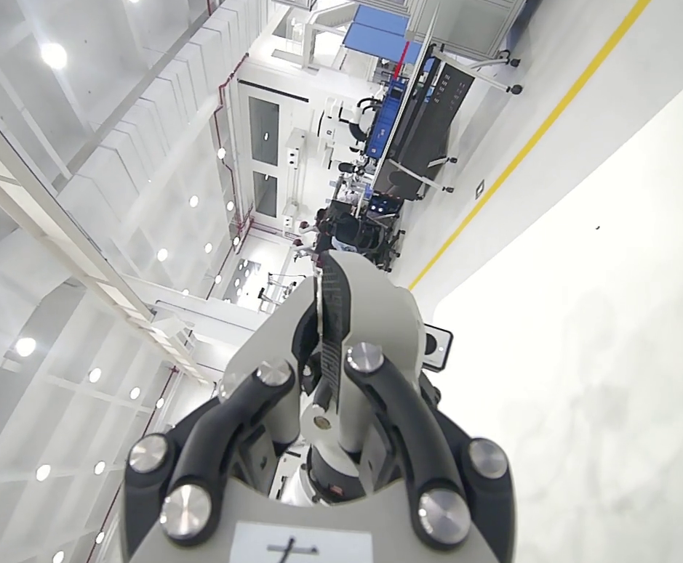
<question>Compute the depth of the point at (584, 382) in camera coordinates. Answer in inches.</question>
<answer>about 13.4in</answer>
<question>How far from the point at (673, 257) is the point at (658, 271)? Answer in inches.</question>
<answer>about 0.6in</answer>
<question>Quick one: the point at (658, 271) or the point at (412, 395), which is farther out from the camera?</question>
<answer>the point at (658, 271)</answer>
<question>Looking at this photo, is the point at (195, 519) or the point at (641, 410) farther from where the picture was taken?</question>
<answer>the point at (641, 410)</answer>
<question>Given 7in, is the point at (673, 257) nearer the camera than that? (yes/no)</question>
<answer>no</answer>
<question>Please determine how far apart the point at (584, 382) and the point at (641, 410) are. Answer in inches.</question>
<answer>about 2.5in</answer>
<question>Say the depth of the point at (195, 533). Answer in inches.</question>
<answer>about 2.5in</answer>
